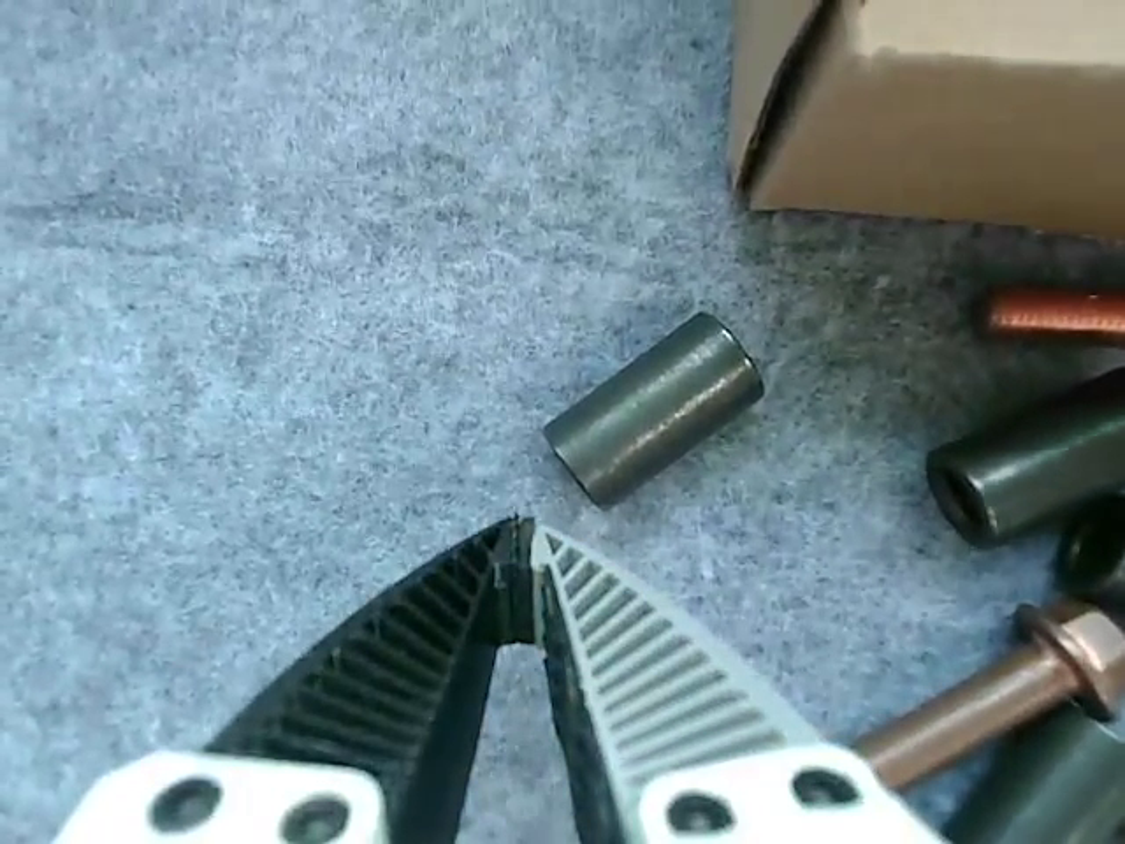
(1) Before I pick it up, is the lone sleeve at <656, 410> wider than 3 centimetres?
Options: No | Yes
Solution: No
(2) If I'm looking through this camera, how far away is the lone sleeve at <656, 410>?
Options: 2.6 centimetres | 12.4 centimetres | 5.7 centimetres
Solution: 12.4 centimetres
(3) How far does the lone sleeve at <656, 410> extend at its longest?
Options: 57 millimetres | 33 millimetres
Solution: 33 millimetres
